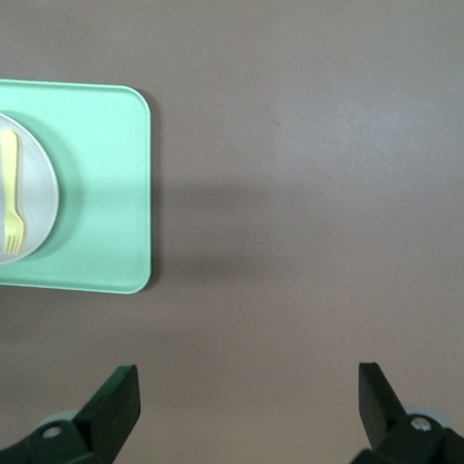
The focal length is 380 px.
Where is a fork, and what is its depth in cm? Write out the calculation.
Position in the image: (8, 140)
Edge pixels: (10, 129), (15, 254)
Size in the image = √((15 − 10)² + (254 − 129)²) = 125 px
Real size ≈ 16.1 cm
Depth = focal length × real size / size in the image = 380 × 16.1 / 125 = 48.9 cm
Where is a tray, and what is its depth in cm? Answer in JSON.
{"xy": [92, 130], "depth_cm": 46.9}
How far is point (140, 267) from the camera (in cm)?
50.1
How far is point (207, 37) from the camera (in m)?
0.445
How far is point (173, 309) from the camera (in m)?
0.515
